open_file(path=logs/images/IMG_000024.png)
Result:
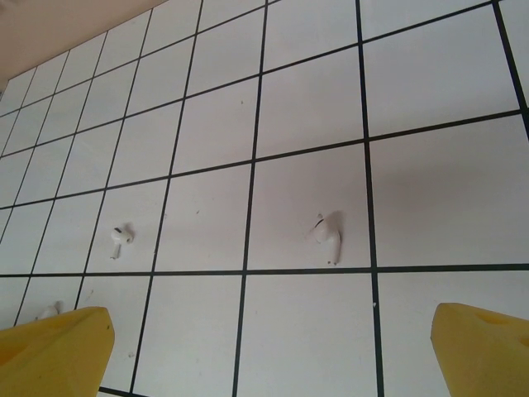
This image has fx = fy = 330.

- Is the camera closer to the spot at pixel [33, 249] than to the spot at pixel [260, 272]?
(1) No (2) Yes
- 1
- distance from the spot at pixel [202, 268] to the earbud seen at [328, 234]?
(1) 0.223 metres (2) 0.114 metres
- 2
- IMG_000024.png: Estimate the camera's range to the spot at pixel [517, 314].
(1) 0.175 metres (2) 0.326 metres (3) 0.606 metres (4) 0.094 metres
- 1
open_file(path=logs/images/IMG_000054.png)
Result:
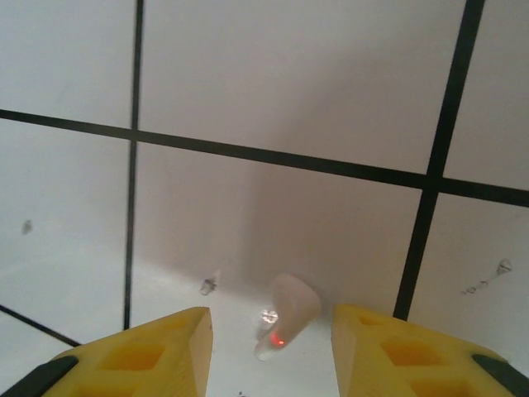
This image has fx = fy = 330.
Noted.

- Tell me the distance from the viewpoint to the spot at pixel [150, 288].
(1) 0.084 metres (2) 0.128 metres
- 2
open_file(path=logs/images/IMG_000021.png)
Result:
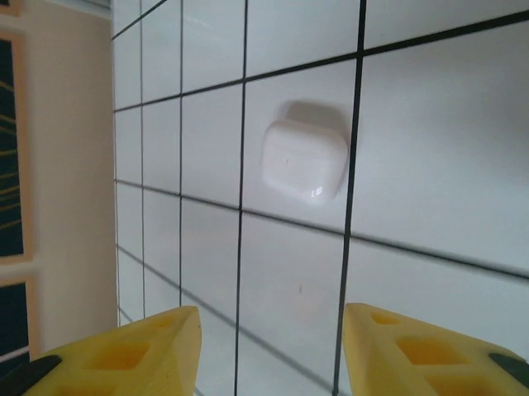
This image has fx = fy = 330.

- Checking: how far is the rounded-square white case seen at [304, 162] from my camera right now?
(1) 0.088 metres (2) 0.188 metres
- 2
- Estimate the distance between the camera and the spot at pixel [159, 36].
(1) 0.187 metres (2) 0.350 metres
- 2
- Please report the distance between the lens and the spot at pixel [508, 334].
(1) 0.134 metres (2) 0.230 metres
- 1
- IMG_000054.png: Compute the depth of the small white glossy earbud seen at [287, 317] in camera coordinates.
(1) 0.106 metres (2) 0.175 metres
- 1
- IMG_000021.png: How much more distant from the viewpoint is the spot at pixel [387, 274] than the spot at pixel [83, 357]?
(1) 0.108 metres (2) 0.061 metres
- 1
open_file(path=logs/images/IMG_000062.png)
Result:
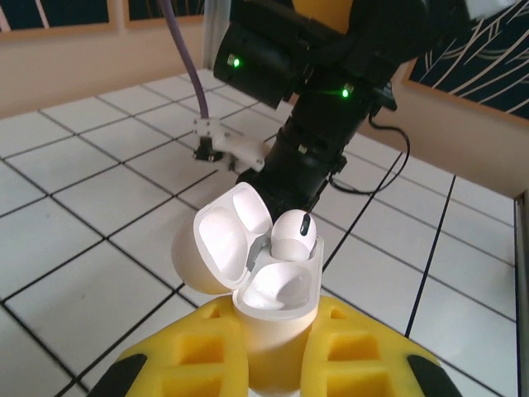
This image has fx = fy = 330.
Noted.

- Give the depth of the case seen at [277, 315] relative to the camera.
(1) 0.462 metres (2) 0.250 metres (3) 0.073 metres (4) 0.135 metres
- 3
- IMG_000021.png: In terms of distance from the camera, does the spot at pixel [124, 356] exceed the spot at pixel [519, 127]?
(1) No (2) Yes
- 1
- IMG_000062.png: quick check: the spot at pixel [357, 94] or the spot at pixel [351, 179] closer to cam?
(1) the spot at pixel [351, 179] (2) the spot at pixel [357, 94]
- 2
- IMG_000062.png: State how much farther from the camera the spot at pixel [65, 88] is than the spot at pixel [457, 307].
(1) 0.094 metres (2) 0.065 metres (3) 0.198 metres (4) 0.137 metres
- 3
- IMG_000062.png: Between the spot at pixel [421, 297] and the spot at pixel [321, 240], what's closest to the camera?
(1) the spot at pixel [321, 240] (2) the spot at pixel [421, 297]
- 1
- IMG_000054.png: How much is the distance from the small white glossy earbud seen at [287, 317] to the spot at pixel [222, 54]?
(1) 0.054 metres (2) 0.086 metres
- 2
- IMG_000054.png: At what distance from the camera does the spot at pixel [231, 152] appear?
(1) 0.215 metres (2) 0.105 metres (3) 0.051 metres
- 2
